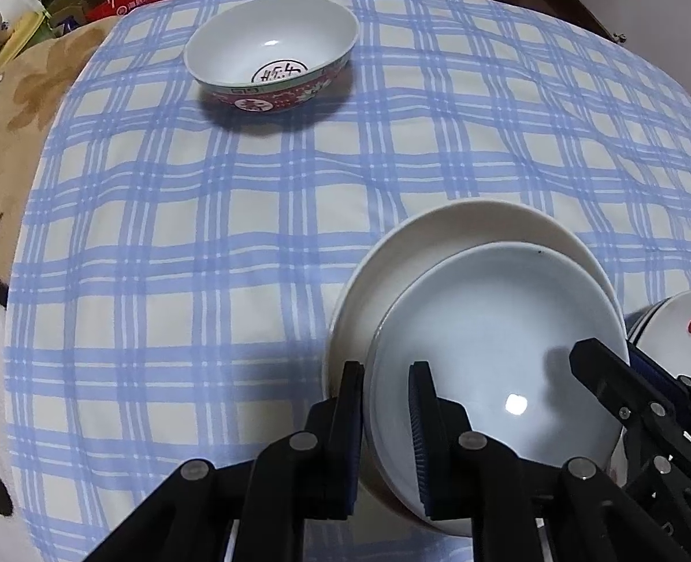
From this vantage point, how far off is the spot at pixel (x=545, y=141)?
Approx. 218 mm.

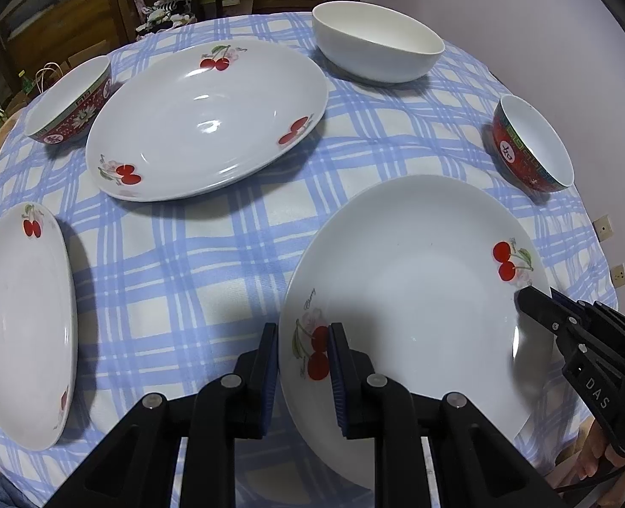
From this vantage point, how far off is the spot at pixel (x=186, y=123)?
Approx. 170 mm.

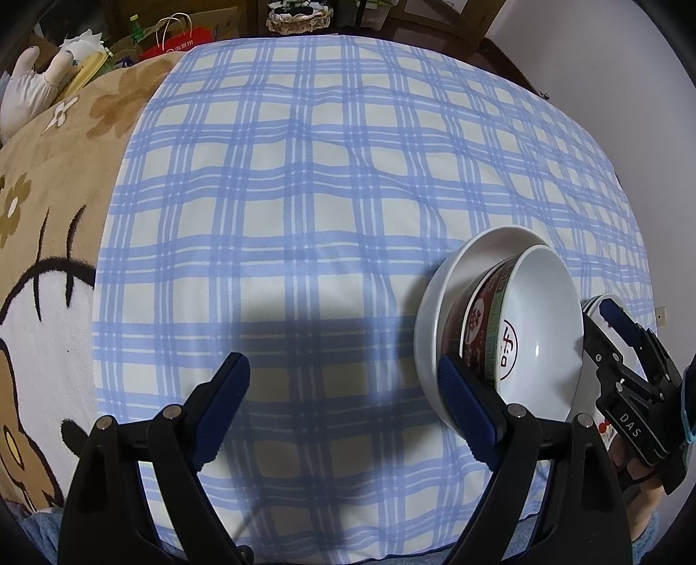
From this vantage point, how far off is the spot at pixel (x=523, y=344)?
Approx. 154 mm.

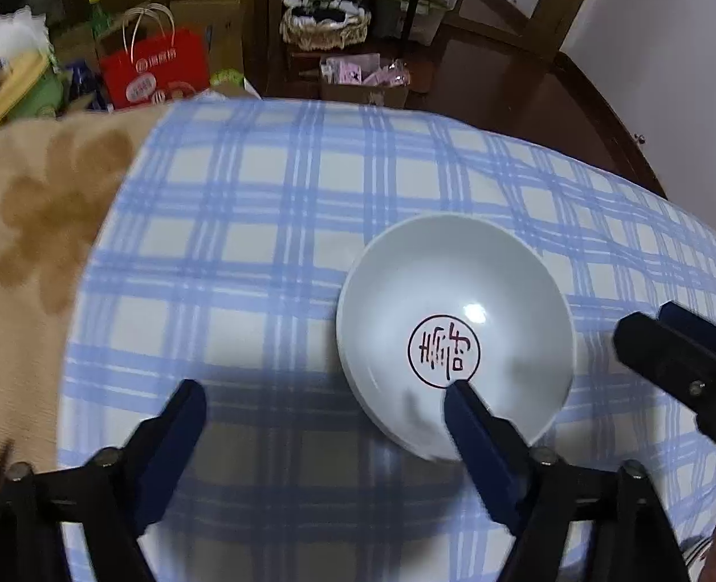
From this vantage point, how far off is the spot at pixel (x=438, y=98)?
Approx. 1014 mm.

